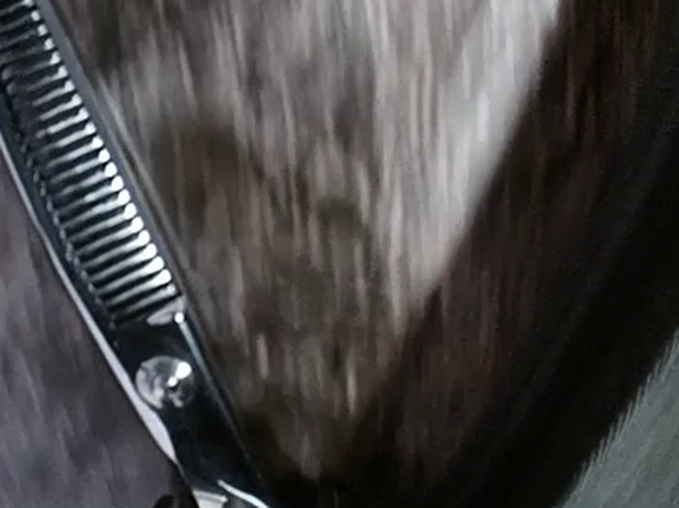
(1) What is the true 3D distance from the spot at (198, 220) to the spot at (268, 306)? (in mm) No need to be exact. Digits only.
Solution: 15
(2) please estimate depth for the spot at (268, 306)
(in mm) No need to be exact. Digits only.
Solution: 85
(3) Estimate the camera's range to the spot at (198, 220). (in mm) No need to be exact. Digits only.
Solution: 80
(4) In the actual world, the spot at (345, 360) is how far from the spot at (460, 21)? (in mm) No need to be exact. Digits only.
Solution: 48
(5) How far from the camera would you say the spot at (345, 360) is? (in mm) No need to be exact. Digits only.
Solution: 89
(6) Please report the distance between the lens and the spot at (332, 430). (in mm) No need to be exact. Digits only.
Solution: 94
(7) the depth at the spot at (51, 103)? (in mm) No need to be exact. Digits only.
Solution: 72
